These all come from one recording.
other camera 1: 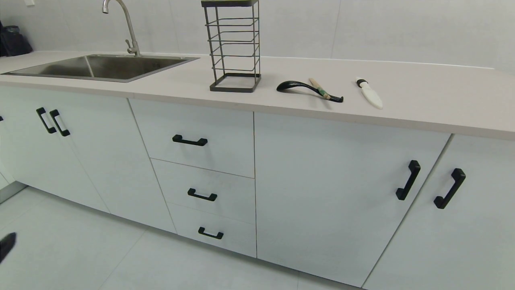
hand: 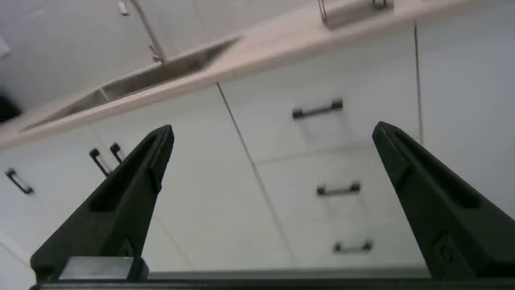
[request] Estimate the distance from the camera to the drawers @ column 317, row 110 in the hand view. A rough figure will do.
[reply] About 54 centimetres.
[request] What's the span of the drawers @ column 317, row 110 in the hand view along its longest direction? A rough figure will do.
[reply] About 36 centimetres.
